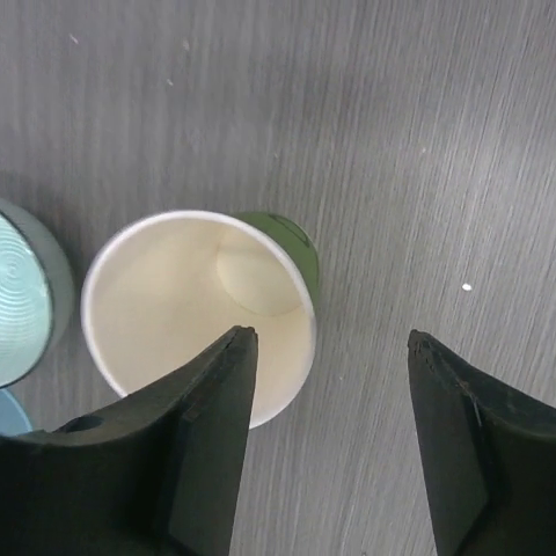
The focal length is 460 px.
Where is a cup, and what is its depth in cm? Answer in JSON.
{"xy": [153, 290], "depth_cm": 19.6}
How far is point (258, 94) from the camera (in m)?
0.248
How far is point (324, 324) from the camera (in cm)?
27.9
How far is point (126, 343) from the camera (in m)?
0.179
